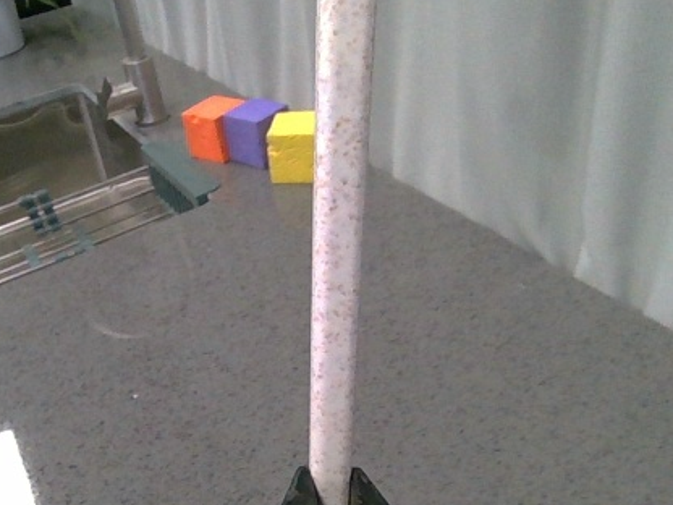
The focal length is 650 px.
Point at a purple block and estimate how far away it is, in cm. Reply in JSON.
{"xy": [246, 123], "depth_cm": 76.0}
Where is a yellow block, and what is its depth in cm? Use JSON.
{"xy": [293, 131], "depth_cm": 71.3}
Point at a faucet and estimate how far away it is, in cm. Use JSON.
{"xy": [141, 93], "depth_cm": 92.7}
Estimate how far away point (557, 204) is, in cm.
53.9
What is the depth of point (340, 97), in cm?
7.6
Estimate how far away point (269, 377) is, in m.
0.509
